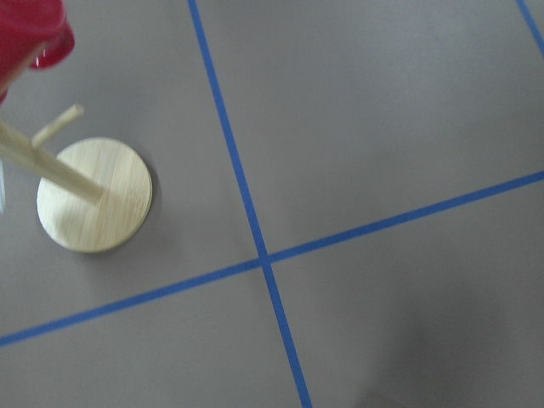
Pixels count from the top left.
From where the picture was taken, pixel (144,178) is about 18.2 in away.
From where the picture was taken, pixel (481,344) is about 16.3 in away.
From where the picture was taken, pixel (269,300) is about 17.0 in away.
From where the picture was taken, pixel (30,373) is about 16.6 in away.
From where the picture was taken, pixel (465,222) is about 17.6 in away.
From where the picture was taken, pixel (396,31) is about 20.2 in away.
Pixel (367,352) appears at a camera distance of 16.4 in.
